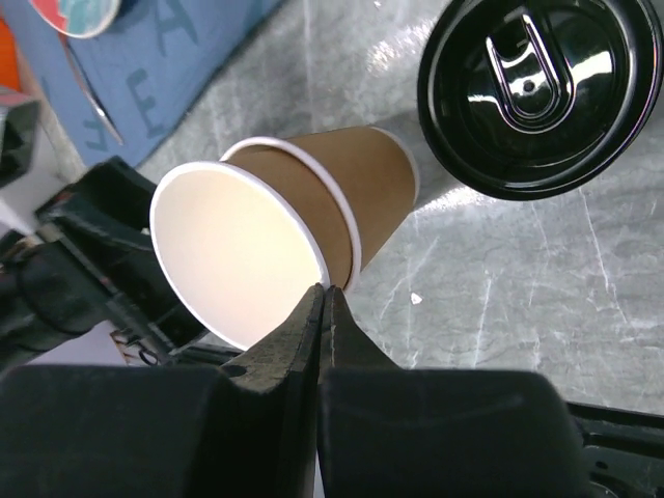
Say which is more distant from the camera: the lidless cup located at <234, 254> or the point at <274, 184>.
The lidless cup located at <234, 254>.
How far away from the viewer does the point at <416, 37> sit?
20.7 centimeters.
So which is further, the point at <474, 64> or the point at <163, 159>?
The point at <163, 159>.
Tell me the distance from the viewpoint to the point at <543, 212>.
20.8 centimeters.
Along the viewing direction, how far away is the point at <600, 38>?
14.5 centimeters.
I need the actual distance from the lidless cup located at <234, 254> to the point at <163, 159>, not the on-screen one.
26.6 centimeters.
